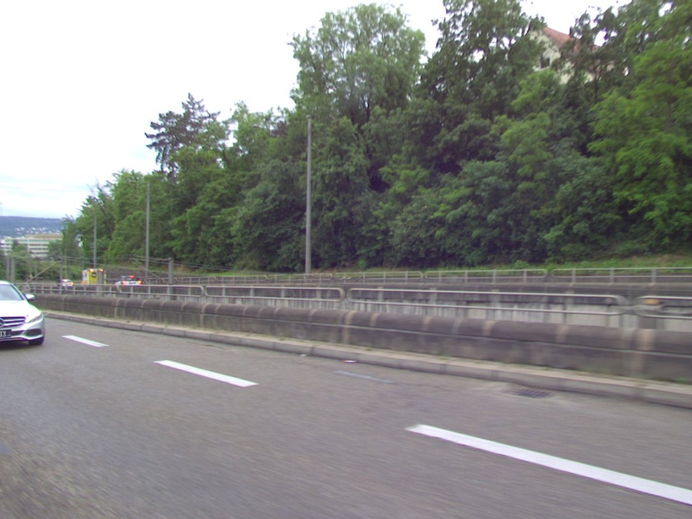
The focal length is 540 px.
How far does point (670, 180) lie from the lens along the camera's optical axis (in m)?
22.7

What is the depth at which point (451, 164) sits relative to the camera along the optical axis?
41090 millimetres

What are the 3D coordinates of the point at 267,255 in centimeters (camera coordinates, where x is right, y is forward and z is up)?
(-647, 4587, 36)

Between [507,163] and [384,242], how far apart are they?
10.2 metres

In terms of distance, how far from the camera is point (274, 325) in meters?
11.7

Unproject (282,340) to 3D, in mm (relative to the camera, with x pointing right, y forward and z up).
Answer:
(-1260, 11019, -1592)

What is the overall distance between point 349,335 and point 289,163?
45137 mm

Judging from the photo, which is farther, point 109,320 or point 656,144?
point 656,144

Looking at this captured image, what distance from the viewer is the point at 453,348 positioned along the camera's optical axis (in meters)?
8.44

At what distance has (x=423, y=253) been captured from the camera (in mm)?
32169

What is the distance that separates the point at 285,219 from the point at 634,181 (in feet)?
107

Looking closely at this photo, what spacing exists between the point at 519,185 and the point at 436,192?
6.77 m

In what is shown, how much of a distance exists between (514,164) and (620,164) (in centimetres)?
586

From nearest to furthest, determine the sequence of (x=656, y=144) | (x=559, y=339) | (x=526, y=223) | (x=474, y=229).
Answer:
(x=559, y=339) < (x=656, y=144) < (x=526, y=223) < (x=474, y=229)

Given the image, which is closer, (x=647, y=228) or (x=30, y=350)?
(x=30, y=350)

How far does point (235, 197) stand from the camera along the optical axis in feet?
192

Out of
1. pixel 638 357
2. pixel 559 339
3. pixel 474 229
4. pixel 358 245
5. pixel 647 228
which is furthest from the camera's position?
pixel 358 245

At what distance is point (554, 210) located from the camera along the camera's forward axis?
86.7 ft

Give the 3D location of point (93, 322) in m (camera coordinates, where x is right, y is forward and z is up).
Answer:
(-7.78, 17.56, -1.90)

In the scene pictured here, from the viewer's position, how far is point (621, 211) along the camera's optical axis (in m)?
26.2

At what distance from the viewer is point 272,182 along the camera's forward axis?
51.5 meters

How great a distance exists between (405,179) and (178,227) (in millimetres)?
31330

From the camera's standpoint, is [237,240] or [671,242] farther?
[237,240]
